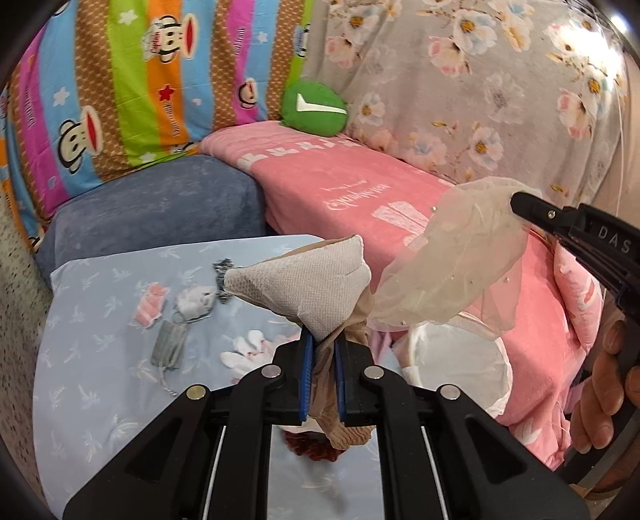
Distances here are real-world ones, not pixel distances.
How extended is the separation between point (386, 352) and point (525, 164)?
3.039 feet

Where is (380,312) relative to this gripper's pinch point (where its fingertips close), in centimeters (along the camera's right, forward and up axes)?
(3.5, 2.2, 0.2)

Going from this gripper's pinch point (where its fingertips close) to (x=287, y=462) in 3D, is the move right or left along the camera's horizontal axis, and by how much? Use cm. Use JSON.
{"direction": "left", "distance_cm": 4.8}

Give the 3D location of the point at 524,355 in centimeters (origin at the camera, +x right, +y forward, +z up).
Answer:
(43.5, 37.9, -20.4)

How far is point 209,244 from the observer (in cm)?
49.0

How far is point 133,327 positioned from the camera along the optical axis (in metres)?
0.307

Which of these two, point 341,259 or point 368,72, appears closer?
point 341,259

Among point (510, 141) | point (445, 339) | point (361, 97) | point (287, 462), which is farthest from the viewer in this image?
point (361, 97)

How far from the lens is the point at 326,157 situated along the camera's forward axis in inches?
34.50

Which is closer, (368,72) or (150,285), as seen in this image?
(150,285)

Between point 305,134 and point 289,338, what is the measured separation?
1.048 meters

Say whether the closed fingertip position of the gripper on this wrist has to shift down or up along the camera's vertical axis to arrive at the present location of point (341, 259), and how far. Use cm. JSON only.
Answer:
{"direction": "up", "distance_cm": 3.6}

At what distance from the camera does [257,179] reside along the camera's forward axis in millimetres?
759

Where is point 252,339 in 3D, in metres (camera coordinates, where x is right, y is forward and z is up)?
(-0.112, 0.354, -0.119)

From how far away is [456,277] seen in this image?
14.7 centimetres

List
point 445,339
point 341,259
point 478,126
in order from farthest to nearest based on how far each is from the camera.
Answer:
1. point 478,126
2. point 445,339
3. point 341,259

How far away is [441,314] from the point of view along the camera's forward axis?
0.149m

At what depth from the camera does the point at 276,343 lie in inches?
14.08

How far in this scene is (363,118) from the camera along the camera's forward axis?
1.081 meters

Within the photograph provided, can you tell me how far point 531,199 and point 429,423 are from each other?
155 mm

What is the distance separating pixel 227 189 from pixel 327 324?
0.734 meters

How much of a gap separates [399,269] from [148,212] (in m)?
0.678

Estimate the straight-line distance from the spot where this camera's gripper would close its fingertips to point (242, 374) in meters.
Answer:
0.246

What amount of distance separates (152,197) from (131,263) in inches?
12.04

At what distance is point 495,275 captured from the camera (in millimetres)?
145

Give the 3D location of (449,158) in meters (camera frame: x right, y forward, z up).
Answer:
(0.548, 0.920, 0.456)
